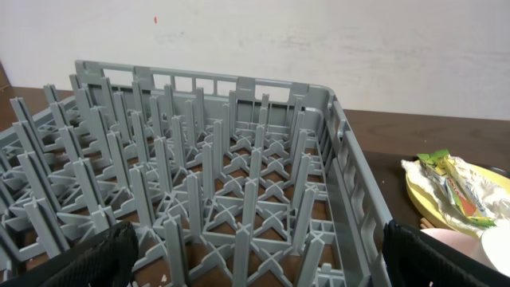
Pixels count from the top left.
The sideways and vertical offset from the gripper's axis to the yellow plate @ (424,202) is 0.219 m right and 0.145 m down.
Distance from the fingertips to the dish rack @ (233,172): 0.292 m.
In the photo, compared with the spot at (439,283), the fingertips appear higher.
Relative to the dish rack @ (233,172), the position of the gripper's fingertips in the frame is lower.
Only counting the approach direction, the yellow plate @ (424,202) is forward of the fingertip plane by 0.198 m.
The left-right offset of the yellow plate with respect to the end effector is 0.219 m right.
